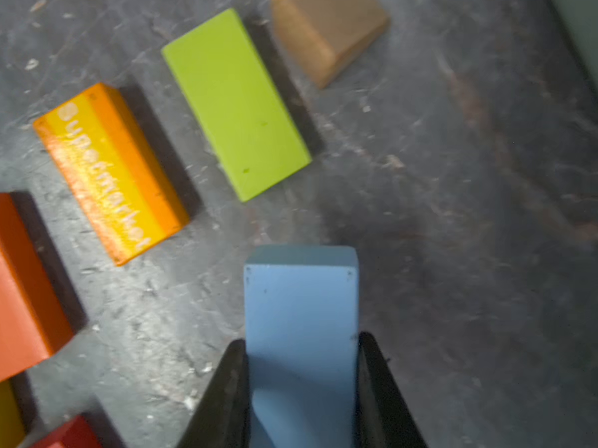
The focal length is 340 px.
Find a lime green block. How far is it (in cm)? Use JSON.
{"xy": [215, 62], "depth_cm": 12.0}
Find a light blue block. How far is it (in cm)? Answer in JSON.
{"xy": [301, 293], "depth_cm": 8.2}
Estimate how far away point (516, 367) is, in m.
0.146
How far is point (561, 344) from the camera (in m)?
0.147
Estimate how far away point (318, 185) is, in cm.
13.8
